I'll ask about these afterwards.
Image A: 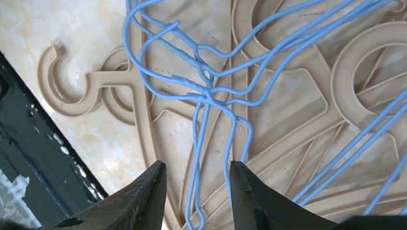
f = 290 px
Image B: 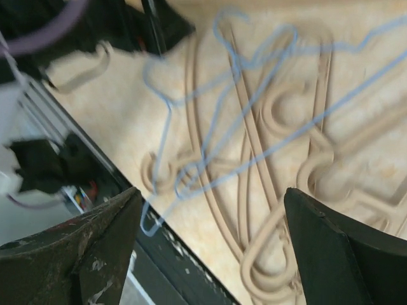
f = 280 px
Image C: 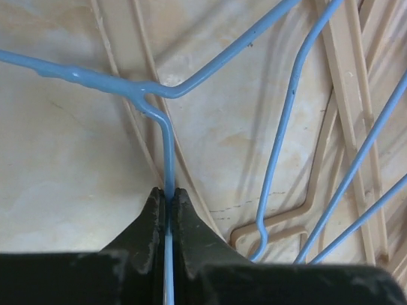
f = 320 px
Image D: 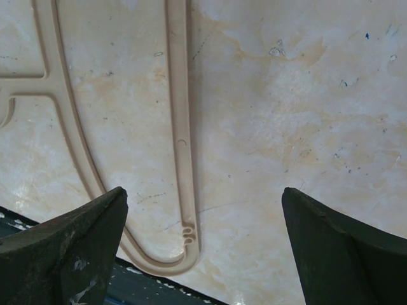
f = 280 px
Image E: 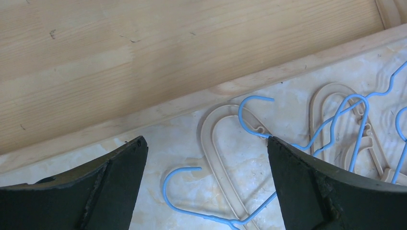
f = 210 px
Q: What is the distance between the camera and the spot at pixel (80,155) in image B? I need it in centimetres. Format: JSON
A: {"answer_cm": 57.0}
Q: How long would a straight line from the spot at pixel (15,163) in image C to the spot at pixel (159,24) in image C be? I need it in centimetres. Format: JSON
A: {"answer_cm": 8.0}
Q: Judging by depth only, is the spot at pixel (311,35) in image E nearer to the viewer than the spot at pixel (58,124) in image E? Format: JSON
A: {"answer": false}
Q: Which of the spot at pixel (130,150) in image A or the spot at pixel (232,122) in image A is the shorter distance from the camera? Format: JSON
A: {"answer": "spot at pixel (232,122) in image A"}
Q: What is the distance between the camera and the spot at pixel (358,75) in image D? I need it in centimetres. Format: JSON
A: {"answer_cm": 19.8}
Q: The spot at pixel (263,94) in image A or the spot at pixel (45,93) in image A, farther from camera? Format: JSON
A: {"answer": "spot at pixel (45,93) in image A"}
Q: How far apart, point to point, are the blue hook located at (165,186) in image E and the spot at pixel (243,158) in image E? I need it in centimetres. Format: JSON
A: {"answer_cm": 10.2}
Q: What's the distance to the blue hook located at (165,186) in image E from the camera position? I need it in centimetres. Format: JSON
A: {"answer_cm": 24.7}
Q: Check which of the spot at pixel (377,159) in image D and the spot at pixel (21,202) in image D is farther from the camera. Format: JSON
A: {"answer": "spot at pixel (21,202) in image D"}
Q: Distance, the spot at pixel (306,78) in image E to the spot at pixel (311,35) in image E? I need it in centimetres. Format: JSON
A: {"answer_cm": 5.7}
